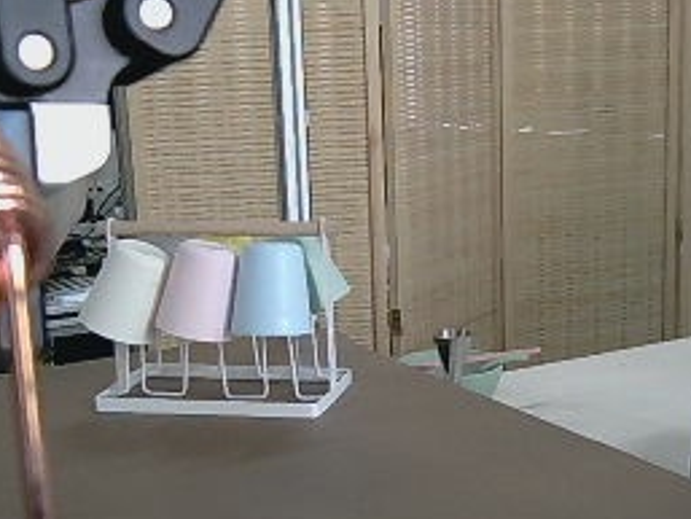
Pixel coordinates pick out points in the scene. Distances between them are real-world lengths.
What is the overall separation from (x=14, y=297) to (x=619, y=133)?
7.716 feet

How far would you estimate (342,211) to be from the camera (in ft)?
6.510

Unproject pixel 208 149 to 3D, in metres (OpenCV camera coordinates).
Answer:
(-0.214, -0.171, 1.973)

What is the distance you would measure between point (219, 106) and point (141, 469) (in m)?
1.019

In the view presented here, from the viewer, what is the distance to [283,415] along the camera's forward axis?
45.45 inches

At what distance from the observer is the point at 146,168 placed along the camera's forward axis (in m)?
1.954

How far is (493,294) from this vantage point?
2.331 meters

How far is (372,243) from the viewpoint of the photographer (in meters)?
1.996

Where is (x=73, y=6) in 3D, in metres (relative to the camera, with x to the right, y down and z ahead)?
(-0.039, -0.036, 0.184)

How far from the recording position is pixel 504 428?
3.590ft

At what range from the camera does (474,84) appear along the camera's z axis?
2220mm

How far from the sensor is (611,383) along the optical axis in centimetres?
156.1

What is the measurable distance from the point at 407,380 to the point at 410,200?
32.11 inches

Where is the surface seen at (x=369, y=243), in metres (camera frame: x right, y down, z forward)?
(0.039, -0.025, 1.996)

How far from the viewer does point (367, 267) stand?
2.004 meters

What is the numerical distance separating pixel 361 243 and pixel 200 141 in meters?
0.299

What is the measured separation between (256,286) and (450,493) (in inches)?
11.87
